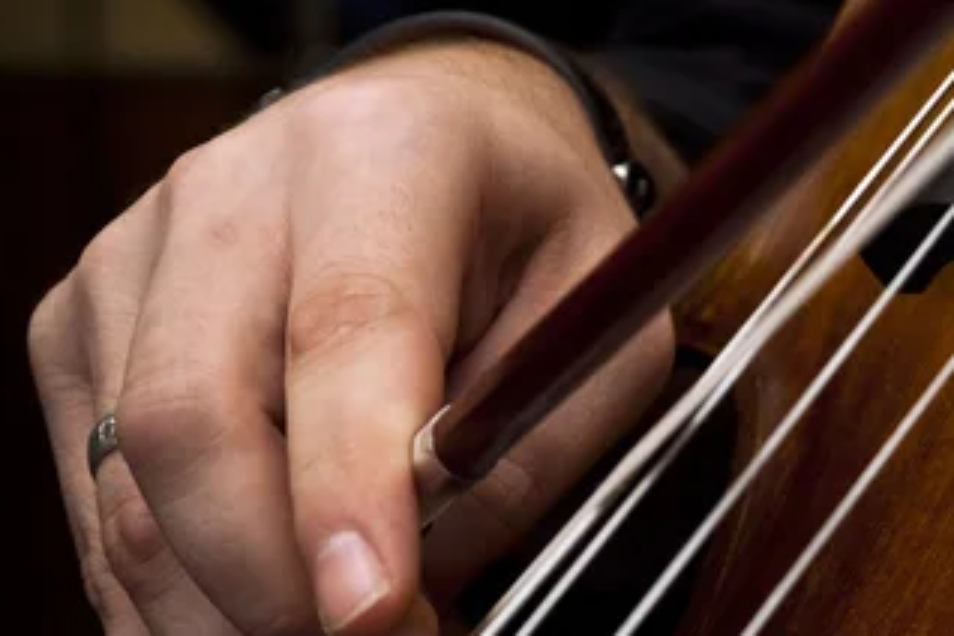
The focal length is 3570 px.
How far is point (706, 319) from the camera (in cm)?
55.1
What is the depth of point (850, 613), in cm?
48.6
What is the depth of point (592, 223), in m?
0.55
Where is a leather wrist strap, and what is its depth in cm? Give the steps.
Position in the image: (526, 43)
Edges: (370, 31), (655, 184)
Apparent span = sqrt((655 - 370)**2 + (184 - 31)**2) = 323 px
Physical span ~ 5.5 cm
Distance = focal length * physical span / apparent span = 3570 * 5.5 / 323 = 60.8 cm
